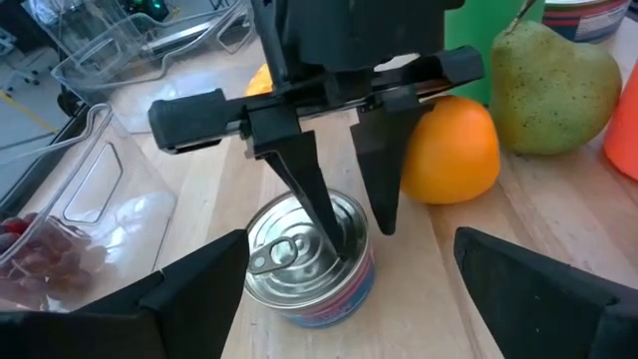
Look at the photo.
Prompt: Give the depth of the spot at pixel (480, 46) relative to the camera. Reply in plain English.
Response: 9.5 inches or so.

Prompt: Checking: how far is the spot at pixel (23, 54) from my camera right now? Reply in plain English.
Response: About 142.7 inches.

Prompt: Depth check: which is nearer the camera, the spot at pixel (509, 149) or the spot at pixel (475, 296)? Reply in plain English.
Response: The spot at pixel (475, 296).

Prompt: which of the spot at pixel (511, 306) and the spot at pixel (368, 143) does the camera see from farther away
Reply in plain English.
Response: The spot at pixel (368, 143), it's more distant.

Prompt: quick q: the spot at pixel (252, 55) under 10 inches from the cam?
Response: nope

